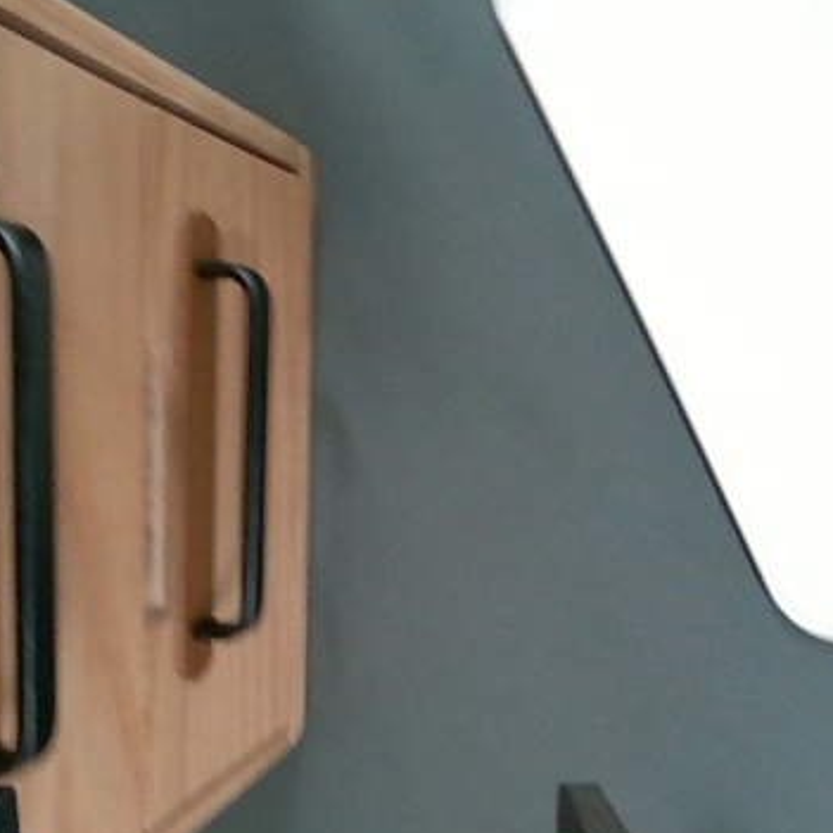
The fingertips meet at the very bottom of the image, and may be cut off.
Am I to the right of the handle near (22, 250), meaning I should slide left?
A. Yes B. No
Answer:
A.
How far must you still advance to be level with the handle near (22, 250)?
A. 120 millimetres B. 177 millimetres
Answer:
A.
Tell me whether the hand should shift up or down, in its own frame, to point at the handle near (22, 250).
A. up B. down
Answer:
A.
